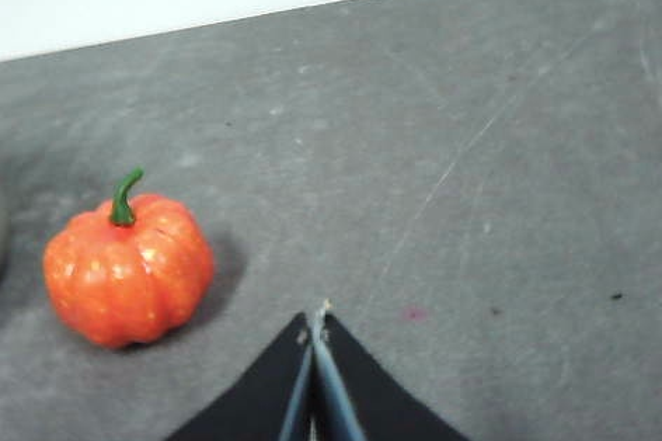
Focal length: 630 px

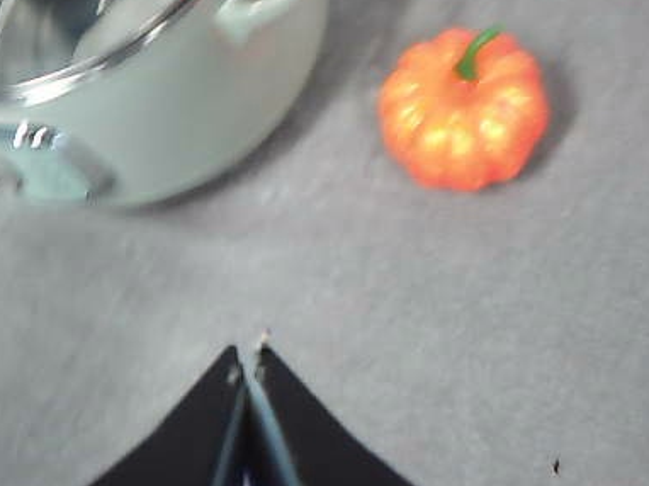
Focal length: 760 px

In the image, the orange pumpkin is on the right.
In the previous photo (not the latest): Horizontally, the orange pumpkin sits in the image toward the left.
